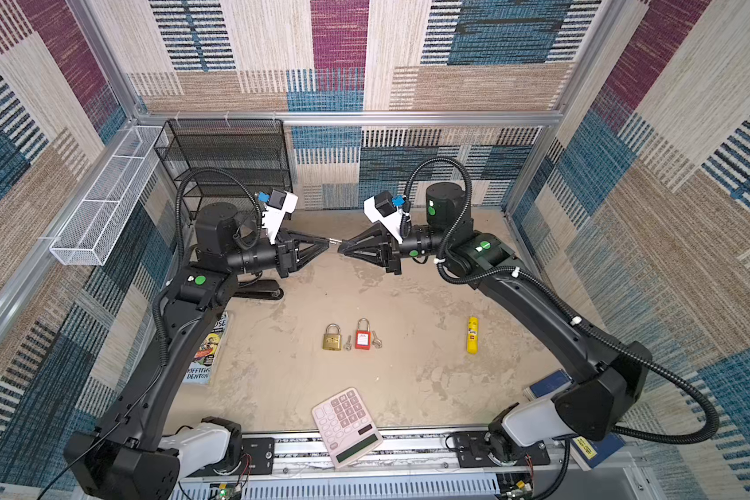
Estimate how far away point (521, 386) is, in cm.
84.2
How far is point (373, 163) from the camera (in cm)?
113.6
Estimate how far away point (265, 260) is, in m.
0.574
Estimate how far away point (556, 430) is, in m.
0.535
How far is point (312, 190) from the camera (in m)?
1.209
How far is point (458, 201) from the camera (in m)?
0.522
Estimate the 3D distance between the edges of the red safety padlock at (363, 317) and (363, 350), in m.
0.093
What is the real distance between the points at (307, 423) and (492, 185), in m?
0.996
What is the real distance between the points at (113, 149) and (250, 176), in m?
0.411
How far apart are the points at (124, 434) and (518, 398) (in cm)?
83.5
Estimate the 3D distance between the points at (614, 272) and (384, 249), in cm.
62.9
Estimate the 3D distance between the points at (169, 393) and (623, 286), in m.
0.959
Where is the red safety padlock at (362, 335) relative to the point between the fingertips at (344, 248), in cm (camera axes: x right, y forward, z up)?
5.6, 27.1, -23.6
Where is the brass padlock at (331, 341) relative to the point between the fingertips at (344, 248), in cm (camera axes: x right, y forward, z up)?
-2.8, 26.8, -25.2
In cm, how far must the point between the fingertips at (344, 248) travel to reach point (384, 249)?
8.2
